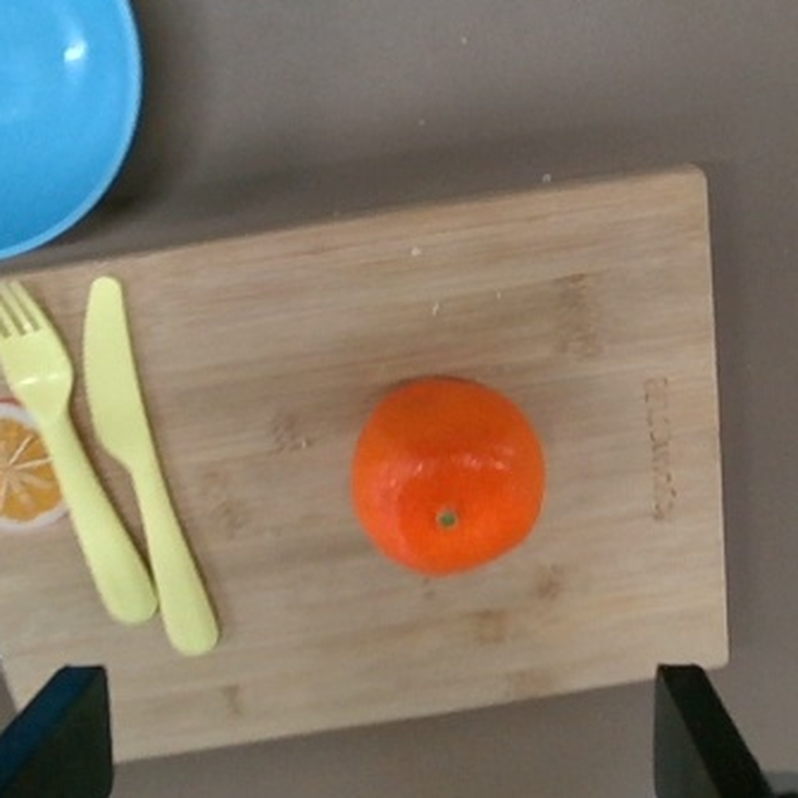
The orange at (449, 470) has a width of 7.2 centimeters.
